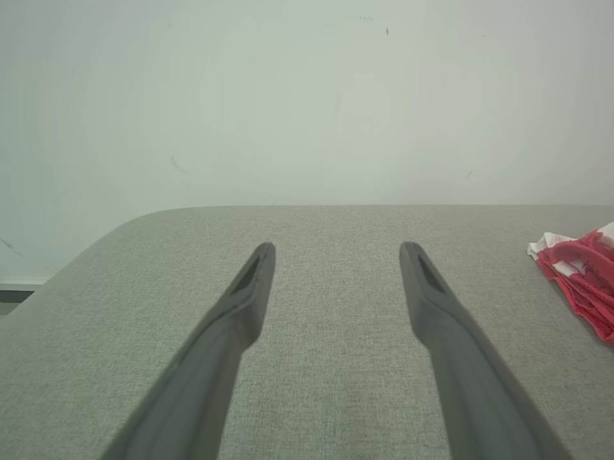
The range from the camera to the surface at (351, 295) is 28.3 centimeters.
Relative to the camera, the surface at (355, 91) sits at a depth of 57.2 centimeters.
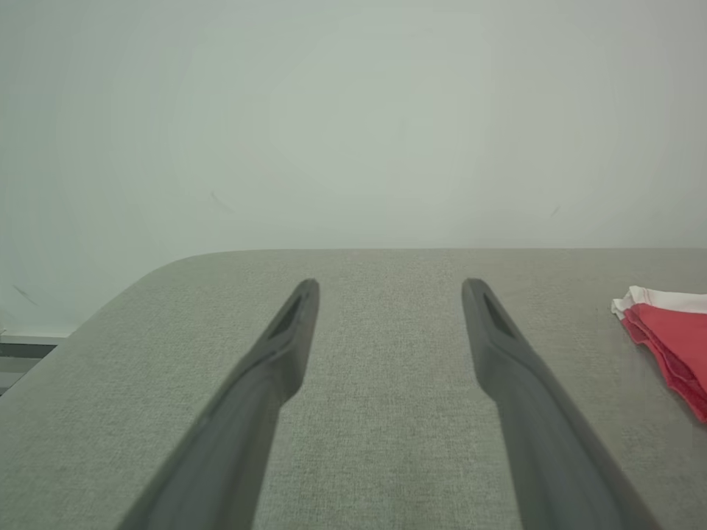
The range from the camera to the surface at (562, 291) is 34.4 centimeters.
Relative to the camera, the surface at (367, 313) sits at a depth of 33.6 centimeters.
